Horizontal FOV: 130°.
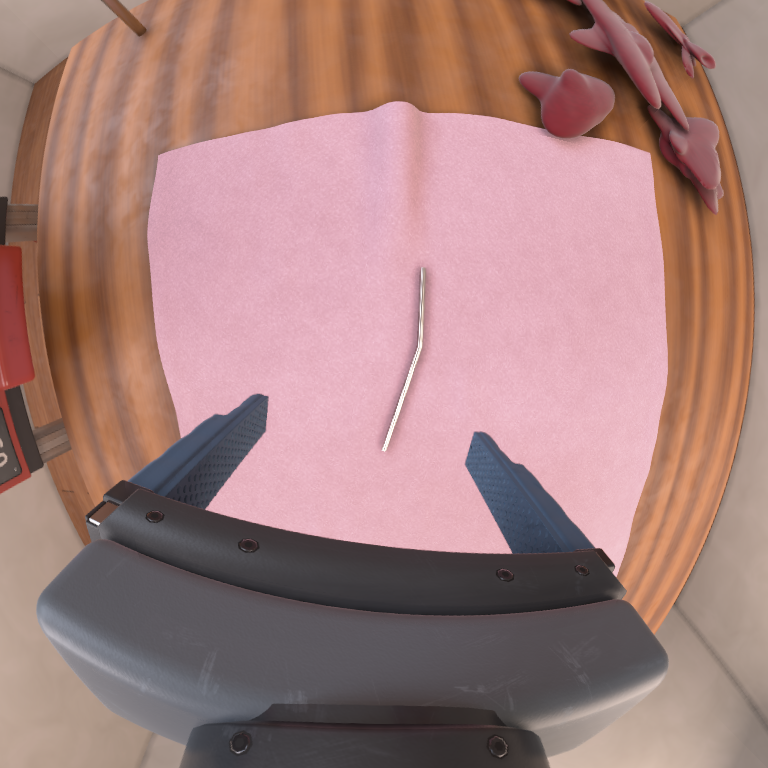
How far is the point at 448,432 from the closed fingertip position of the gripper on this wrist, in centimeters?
15.4

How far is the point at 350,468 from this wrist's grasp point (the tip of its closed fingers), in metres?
0.15

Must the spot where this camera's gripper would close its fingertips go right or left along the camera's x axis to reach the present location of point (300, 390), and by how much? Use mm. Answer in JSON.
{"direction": "left", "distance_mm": 73}

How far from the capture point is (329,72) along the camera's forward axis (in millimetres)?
245

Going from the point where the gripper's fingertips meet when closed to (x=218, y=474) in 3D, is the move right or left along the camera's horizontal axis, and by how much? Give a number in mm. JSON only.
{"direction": "left", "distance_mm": 61}

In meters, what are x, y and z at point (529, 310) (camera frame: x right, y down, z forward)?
(0.145, -0.073, 0.311)

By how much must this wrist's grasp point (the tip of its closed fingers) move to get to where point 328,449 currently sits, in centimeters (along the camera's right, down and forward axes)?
(-4.8, 3.7, 13.4)

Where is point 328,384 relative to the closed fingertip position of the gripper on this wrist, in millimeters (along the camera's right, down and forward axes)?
(-45, -29, 117)

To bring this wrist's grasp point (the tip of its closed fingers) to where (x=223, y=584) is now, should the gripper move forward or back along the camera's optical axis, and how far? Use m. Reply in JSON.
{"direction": "back", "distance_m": 0.155}

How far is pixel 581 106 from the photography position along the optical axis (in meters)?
0.23

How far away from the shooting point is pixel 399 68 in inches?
9.67

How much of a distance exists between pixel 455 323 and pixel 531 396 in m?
0.11

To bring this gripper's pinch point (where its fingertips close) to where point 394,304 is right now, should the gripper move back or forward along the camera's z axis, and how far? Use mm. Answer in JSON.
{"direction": "forward", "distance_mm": 101}

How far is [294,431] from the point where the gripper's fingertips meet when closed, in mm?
153

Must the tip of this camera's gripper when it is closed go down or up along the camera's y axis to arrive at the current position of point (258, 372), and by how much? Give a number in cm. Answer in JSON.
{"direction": "up", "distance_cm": 4.1}

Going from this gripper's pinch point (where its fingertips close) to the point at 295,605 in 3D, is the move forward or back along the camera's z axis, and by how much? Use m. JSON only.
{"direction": "back", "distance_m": 0.156}

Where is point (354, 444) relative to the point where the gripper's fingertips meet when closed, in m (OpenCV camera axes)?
(-0.021, 0.032, 0.133)

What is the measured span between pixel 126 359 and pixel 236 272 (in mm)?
174

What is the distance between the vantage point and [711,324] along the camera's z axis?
0.32 meters

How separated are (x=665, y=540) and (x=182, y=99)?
38.03 inches
